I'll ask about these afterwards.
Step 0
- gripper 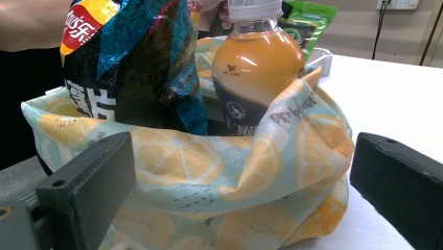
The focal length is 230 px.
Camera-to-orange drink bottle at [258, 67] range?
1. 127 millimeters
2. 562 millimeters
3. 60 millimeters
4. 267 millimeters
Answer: 1
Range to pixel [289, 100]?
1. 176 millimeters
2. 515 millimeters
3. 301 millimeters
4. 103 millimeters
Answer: 4
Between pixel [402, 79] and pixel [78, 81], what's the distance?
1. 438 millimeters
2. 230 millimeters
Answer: 1
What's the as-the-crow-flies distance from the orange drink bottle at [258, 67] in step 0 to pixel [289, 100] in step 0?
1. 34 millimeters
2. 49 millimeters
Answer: 1
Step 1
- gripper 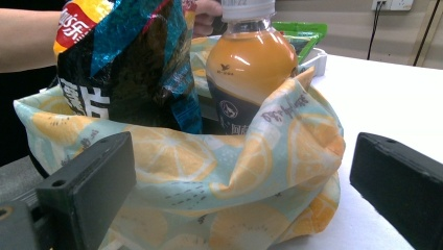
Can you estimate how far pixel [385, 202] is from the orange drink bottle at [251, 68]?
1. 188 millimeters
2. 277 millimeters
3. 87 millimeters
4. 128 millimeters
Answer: 3
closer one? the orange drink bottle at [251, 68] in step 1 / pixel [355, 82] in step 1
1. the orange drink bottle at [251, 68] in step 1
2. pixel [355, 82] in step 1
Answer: 1
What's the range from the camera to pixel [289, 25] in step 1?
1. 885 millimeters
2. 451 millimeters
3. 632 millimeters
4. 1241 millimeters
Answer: 2
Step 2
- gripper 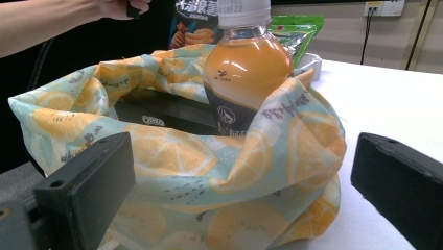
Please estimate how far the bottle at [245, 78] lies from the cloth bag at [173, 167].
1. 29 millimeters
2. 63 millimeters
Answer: 2
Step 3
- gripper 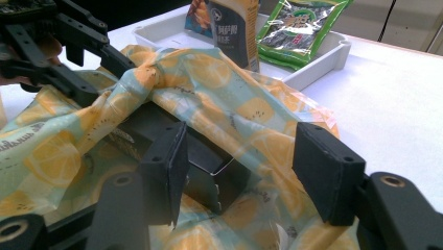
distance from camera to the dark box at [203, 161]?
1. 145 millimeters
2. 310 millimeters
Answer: 1
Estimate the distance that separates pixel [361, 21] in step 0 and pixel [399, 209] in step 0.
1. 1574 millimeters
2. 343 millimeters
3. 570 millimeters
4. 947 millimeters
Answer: 1
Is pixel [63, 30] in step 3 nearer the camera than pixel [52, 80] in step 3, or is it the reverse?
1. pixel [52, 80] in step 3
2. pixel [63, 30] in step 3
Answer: 1
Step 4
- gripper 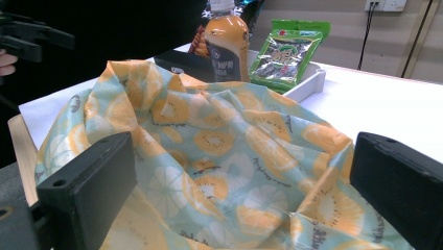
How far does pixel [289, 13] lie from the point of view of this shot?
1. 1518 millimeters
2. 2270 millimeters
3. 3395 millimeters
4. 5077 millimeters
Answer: 1
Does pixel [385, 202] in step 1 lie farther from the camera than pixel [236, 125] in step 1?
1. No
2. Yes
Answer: 1
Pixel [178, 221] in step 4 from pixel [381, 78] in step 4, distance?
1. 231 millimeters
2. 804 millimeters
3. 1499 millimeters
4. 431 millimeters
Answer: 4
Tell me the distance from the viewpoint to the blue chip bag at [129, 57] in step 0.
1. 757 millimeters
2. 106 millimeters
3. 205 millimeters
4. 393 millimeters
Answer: 2
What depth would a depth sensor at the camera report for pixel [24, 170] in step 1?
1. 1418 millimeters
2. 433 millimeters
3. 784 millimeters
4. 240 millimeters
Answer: 1
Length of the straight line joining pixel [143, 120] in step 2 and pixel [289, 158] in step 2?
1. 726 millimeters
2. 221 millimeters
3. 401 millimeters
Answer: 2
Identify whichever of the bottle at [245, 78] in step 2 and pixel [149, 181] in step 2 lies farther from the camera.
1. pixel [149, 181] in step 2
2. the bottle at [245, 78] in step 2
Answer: 2
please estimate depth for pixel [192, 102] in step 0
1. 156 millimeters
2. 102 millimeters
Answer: 1
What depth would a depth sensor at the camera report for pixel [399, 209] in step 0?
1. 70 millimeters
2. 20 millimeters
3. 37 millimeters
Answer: 1
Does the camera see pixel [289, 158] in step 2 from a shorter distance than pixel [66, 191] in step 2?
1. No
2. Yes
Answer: 1
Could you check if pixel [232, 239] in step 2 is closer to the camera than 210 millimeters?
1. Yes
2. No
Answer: 1
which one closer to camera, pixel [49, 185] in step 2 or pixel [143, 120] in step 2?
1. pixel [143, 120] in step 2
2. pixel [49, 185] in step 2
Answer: 2
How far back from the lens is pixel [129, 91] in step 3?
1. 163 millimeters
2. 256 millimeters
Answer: 1
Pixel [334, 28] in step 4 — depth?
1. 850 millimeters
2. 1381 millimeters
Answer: 2
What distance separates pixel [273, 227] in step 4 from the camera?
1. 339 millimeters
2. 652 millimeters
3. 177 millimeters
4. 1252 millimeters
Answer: 3
